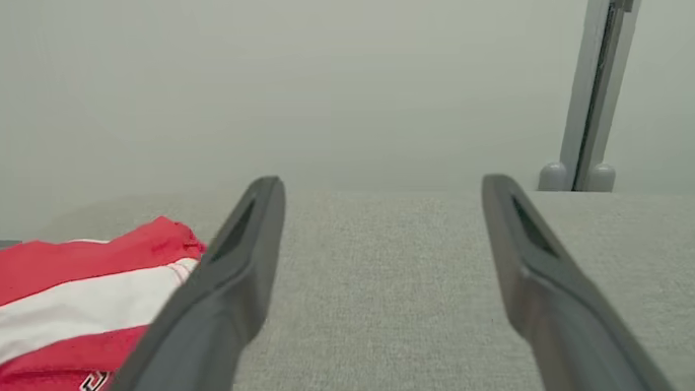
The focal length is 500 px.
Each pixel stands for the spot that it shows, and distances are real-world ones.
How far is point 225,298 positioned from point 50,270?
0.826ft

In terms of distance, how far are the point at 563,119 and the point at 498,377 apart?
0.557 m

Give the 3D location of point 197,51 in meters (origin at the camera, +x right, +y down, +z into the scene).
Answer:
(-0.211, -0.204, 0.712)

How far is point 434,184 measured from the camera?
30.75 inches

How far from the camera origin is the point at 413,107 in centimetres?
72.4

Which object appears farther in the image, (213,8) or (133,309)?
(213,8)

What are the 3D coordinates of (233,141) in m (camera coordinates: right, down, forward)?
(-0.172, -0.083, 0.780)

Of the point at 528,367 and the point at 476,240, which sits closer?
the point at 528,367

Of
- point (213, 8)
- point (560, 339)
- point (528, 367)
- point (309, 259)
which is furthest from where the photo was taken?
point (213, 8)

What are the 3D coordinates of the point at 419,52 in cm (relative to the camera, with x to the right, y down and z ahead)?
(10.2, -20.1, 68.1)

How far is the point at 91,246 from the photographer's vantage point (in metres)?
0.321

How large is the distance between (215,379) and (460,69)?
0.670m

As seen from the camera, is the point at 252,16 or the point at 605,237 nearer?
the point at 605,237

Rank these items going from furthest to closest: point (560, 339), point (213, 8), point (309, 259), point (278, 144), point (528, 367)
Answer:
point (278, 144) → point (213, 8) → point (309, 259) → point (528, 367) → point (560, 339)

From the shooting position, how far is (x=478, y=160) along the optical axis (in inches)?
29.81

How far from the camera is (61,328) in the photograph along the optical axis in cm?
25.6

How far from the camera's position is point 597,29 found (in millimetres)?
642

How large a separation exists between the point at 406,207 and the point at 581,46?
16.77 inches

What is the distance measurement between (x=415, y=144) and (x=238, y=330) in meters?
0.688

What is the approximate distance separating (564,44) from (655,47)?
130mm

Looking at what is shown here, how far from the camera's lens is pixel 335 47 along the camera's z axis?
689 mm

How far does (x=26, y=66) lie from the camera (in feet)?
2.450

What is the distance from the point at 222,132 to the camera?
2.536 ft
